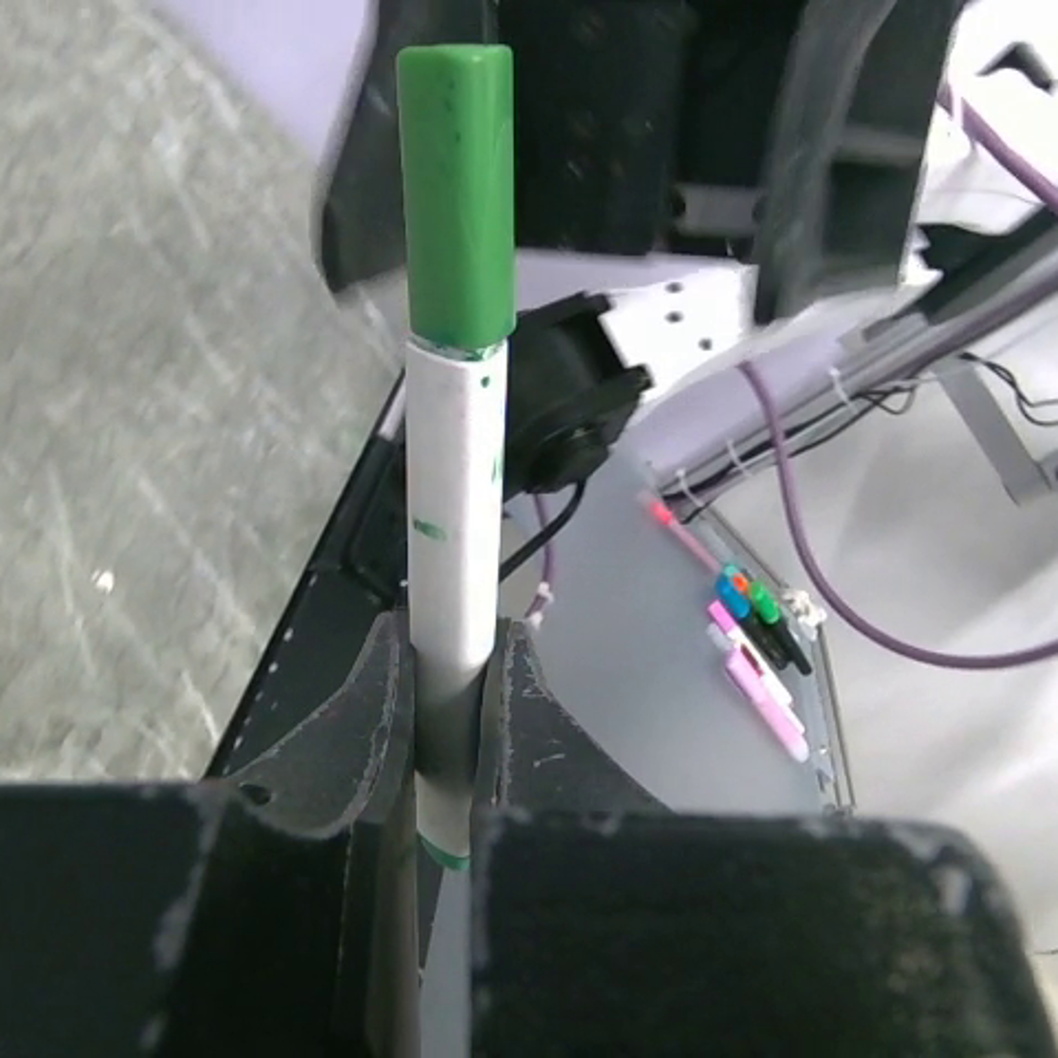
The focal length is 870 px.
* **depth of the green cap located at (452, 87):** 8 cm
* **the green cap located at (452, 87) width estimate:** 1 cm
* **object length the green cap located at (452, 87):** 3 cm
